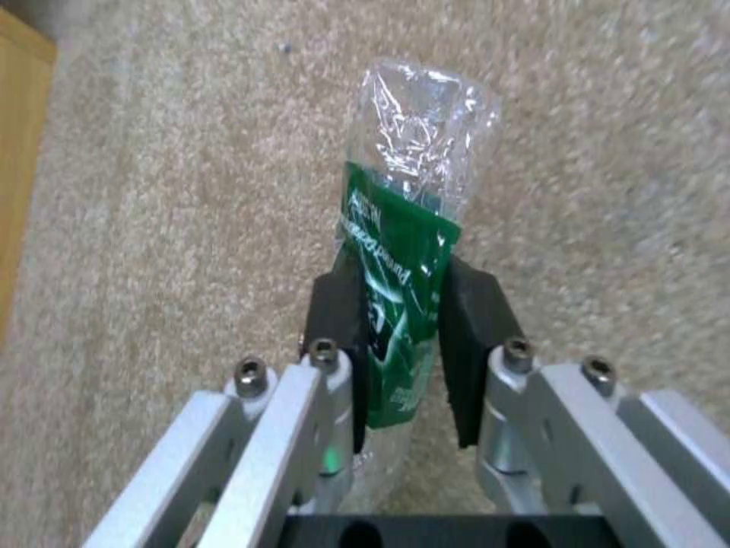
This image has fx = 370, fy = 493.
**Question:** camera distance: the point at (x=135, y=281) less than the point at (x=610, y=320)? Format: JSON
**Answer:** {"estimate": false}

**Question:** I'm checking: the point at (x=674, y=206) further than 80 mm from the camera? Format: JSON
**Answer:** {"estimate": true}

**Question:** Is the point at (x=299, y=227) or the green label at (x=398, y=250) the nearer one? Format: JSON
**Answer:** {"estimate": "green label at (x=398, y=250)"}

**Question:** How far is the point at (x=528, y=404) from where the picture was taken (millimetres)? Format: JSON
**Answer:** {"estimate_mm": 77}

**Question:** What's the depth of the point at (x=415, y=281) in this frame (millimetres)? Format: JSON
**Answer:** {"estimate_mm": 111}

**Question:** Checking: how far is the point at (x=113, y=471) from my camera right now (millimetres)? Format: JSON
**Answer:** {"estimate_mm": 237}

